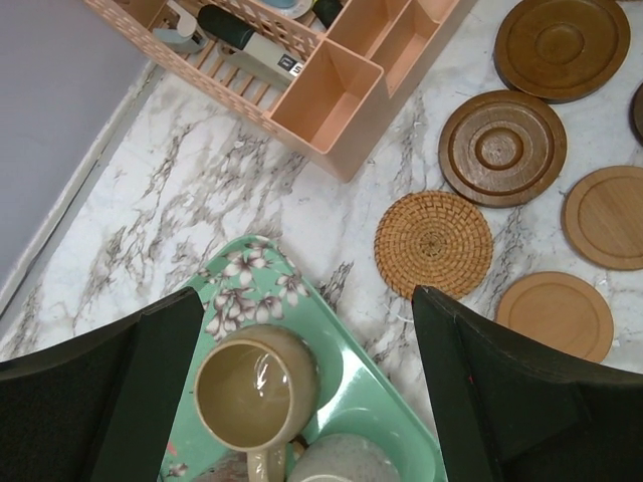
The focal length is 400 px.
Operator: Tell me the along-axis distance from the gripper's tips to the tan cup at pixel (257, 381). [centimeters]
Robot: About 6.3 cm
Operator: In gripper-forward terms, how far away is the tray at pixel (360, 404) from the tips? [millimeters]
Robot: About 40 mm
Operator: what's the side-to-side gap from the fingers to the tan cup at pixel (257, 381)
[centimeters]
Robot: Left 5.8 cm
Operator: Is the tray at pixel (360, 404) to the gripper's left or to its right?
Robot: Right
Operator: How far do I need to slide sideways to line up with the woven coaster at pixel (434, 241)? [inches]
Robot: Right 4.3 in
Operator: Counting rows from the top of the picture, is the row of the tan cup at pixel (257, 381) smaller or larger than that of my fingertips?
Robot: Larger
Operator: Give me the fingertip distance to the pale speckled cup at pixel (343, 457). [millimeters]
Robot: About 208 mm
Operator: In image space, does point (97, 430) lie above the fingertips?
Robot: No
